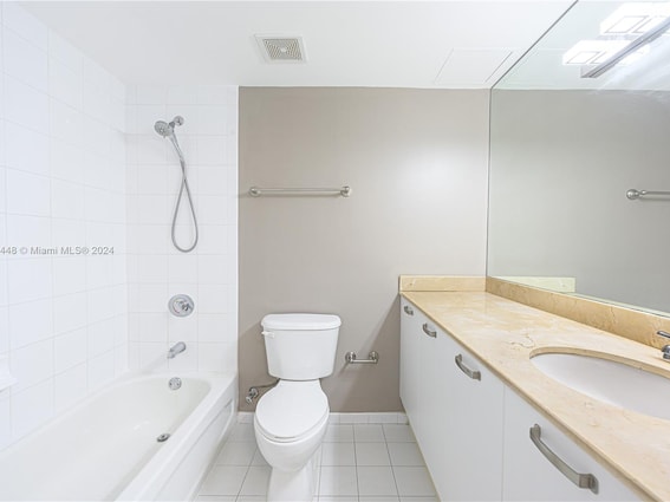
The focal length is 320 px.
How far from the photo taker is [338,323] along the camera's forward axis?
1.81 m

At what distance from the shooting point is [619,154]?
1.21 m

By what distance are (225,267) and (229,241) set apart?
160 mm

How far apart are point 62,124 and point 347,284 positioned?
5.30 ft

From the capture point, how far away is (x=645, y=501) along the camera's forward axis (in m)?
0.40

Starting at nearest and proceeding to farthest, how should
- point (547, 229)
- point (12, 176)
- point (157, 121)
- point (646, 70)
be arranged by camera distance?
point (646, 70) → point (12, 176) → point (547, 229) → point (157, 121)

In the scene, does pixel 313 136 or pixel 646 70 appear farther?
pixel 313 136

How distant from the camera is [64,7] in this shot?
1320 mm

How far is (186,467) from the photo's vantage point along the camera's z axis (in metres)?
1.34

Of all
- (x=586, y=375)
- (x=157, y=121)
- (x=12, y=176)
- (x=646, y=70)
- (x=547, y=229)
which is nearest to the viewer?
(x=586, y=375)

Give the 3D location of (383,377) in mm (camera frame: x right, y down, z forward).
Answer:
(301, 778, 1977)

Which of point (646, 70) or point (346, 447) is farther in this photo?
point (346, 447)

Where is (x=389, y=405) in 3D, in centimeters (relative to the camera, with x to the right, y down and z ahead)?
(34, 95, 198)

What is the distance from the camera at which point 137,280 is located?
197 centimetres

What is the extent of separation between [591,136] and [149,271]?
237 cm

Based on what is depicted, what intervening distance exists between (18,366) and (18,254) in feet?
1.47

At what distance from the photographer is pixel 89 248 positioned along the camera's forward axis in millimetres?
1693

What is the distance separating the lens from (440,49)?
1520 mm

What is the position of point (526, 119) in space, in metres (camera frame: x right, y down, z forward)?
(1.03, -0.71, 1.71)

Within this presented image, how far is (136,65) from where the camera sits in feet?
5.66

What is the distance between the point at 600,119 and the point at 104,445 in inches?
106

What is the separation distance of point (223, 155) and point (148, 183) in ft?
1.58

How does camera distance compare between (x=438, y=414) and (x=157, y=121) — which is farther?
(x=157, y=121)
